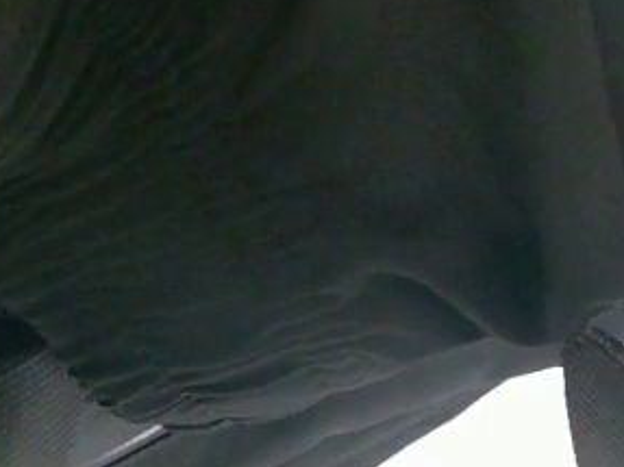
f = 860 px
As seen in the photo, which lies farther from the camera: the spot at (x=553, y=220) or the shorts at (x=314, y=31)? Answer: The spot at (x=553, y=220).
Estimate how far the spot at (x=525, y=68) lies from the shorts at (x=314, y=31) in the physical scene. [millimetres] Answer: 29 mm.
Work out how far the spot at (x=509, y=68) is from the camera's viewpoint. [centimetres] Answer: 10.9 cm.
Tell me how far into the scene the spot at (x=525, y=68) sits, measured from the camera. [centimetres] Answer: 10.9 cm.
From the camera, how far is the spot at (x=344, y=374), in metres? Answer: 0.143 m.
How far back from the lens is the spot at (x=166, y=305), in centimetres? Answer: 12.1 cm.
